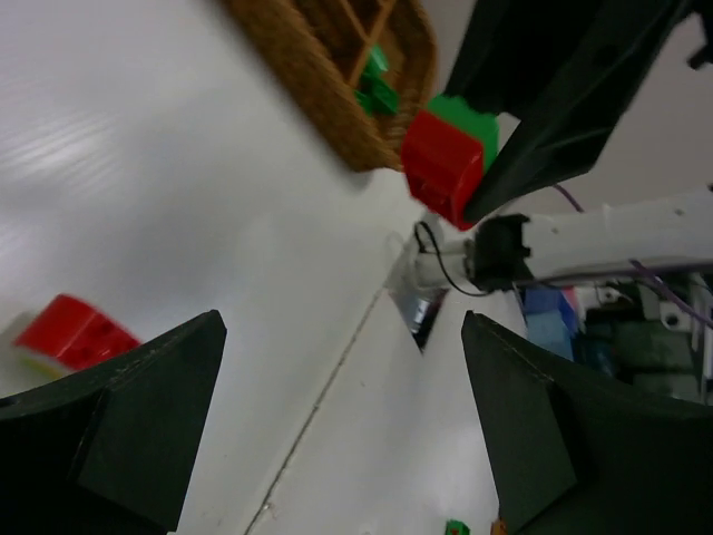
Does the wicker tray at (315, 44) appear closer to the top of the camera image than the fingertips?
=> Yes.
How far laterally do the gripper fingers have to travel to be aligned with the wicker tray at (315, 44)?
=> Roughly 33mm left.
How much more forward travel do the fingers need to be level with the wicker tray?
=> 344mm or so.
